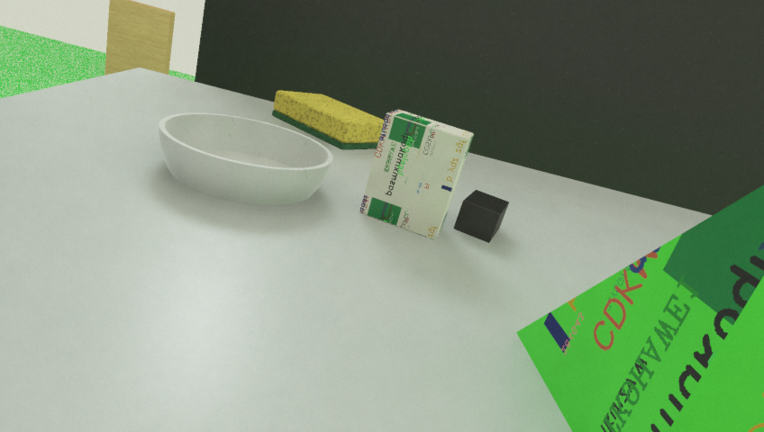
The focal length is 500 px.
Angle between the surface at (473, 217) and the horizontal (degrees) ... 90
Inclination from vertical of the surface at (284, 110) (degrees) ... 4
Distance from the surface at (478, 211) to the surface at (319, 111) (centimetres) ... 20.1
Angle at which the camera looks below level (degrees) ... 20
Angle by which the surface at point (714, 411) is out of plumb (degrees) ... 0
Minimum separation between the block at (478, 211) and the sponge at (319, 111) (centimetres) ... 13.8
